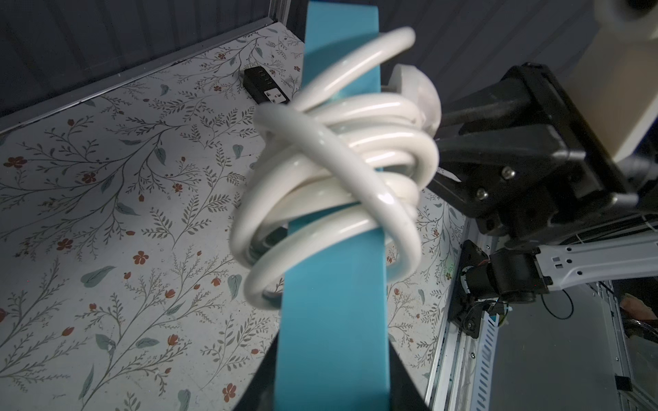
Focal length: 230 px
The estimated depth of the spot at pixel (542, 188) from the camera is 127 mm.
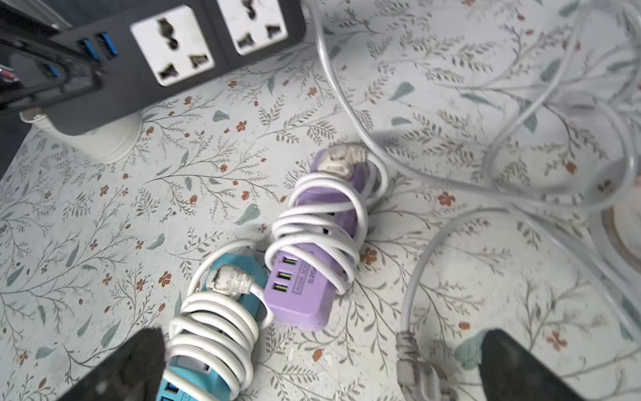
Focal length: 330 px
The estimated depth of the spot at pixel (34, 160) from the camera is 589 mm.
